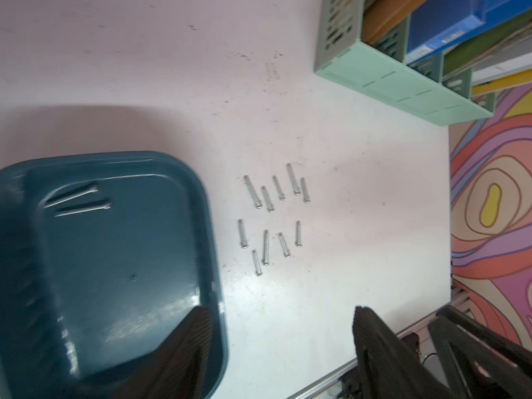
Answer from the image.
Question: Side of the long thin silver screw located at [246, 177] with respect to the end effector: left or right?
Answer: Left, as far as I can tell.

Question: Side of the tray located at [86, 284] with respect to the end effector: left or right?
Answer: Left, as far as I can tell.

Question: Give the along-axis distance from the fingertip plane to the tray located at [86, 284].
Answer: Close to 10.5 cm.

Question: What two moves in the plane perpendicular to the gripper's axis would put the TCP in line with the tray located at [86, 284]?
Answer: The gripper should go 19.6 cm left and 9.7 cm down.

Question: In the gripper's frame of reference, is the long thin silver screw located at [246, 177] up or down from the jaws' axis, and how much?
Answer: The gripper should go 3.4 cm down.

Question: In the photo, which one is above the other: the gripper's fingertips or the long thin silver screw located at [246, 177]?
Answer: In the photo, the long thin silver screw located at [246, 177] is above the gripper's fingertips.

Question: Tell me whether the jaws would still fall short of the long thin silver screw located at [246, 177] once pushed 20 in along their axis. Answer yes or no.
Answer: No

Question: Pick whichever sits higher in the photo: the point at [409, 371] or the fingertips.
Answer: In the photo, the fingertips appear higher than the point at [409, 371].

